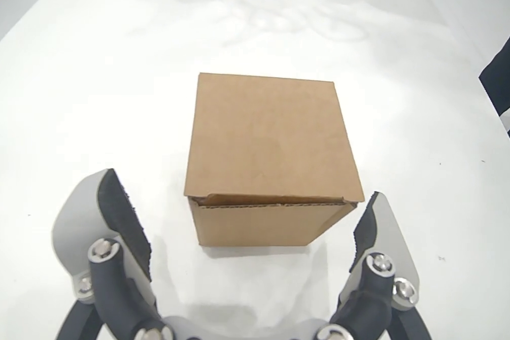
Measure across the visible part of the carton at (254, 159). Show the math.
True span ≈ 7.6 cm
Edges: (188, 159), (354, 159)
Span in the image = 354 - 188 = 166 px
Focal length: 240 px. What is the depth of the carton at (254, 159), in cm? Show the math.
Distance from the camera = focal length · true span / span in the image = 240 · 7.6 / 166 = 11.0 cm
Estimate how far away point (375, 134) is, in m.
0.231
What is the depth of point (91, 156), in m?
0.201
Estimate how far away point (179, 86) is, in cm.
24.4
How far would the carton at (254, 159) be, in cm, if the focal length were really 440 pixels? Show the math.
Distance from the camera = focal length · true span / span in the image = 440 · 7.6 / 166 = 20.1 cm
